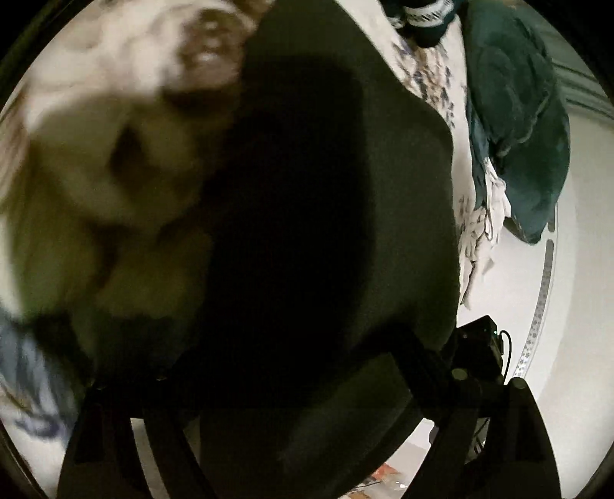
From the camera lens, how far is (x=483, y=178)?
41.8cm

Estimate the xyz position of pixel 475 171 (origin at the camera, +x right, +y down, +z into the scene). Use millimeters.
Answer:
(374, -196, 398)

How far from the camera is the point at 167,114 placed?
0.05m

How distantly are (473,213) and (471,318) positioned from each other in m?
0.38

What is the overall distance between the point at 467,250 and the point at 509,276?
36.7cm

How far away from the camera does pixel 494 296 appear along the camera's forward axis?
599mm

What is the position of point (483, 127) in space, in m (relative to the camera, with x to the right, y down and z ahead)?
(0.386, -0.288, 0.345)

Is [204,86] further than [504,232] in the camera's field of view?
No

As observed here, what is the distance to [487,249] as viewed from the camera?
482 millimetres

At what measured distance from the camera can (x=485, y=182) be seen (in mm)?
422

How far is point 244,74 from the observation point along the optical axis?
6.5cm

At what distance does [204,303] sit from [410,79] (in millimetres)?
243

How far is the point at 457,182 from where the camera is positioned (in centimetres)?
29.8

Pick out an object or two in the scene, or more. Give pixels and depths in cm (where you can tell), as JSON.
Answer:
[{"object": "bed sheet", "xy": [426, 73], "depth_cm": 17.4}, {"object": "big dark cloth", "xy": [307, 215]}]

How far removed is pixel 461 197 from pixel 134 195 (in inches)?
16.97

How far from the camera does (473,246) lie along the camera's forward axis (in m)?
0.45

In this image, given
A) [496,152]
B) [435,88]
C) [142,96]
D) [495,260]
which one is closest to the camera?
[142,96]

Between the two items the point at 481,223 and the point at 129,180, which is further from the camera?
the point at 481,223
